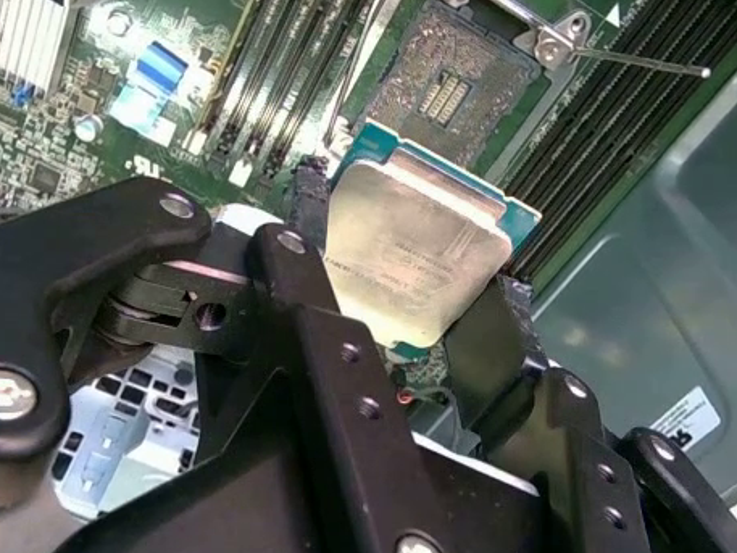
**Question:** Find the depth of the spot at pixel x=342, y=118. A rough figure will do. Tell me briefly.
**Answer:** Depth: 10 in.

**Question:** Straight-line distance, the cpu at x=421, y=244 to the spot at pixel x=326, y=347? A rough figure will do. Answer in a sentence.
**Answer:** My estimate is 3 in.

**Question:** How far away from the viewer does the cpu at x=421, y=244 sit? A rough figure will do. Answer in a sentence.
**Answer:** It's about 6 in away.

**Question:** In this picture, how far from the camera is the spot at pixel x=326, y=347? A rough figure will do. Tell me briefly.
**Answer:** About 3 in.

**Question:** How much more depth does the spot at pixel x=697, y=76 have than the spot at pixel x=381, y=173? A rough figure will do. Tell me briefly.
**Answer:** Around 4 in deeper.

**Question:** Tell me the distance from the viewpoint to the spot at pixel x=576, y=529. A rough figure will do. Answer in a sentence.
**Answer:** It's about 3 in away.

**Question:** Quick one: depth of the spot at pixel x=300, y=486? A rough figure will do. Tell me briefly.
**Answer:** 3 in from the camera.

